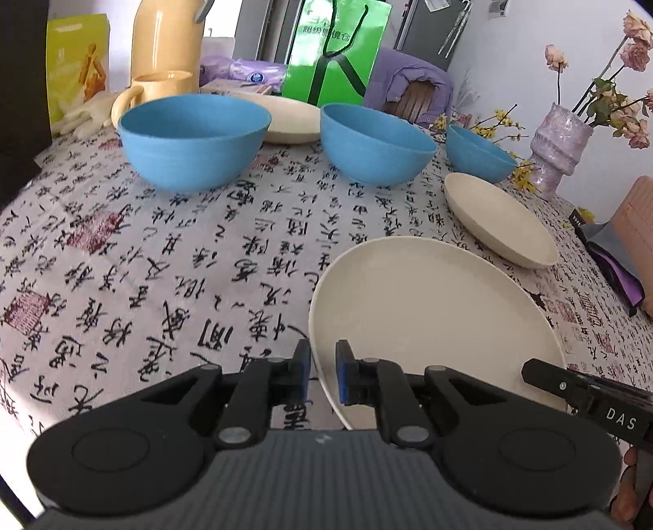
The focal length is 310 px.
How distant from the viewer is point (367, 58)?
1.648ft

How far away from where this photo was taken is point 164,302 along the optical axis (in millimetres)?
179

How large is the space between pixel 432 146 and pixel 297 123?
24.2cm

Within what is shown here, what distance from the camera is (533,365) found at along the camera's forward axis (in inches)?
6.81

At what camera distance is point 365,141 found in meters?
0.287

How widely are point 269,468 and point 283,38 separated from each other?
4750 millimetres

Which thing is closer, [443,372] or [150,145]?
[443,372]

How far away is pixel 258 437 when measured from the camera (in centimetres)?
5.8

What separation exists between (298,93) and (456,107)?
2121 mm

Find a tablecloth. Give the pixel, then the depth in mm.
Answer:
(163, 261), 202 mm

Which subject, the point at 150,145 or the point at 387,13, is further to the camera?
the point at 387,13

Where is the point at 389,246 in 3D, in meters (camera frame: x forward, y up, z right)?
(0.227, 0.019, 0.048)

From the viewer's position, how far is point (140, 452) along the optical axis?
4.5cm

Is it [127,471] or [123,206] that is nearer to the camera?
[127,471]

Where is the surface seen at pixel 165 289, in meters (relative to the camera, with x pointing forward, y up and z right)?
(0.186, -0.012, -0.108)

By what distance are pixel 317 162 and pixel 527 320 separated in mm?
300

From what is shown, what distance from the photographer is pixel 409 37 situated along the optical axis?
2270 mm

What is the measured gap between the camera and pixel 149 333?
0.161 meters

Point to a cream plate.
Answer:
(432, 310)
